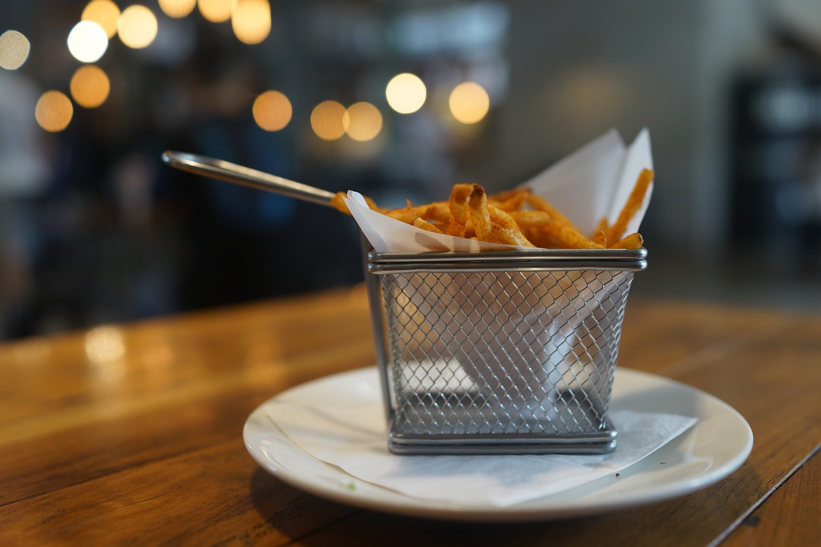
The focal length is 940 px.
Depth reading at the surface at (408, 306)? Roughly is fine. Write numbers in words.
Four hundred seven millimetres
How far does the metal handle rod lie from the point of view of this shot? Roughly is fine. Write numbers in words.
Four hundred nineteen millimetres
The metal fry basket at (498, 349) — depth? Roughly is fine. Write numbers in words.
Three hundred ninety-nine millimetres
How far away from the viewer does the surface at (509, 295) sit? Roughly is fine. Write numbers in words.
Three hundred eighty-eight millimetres
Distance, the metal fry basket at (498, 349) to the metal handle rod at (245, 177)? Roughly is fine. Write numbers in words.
One hundred thirty-six millimetres
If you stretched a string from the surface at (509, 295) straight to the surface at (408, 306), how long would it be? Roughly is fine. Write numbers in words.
Forty-six millimetres
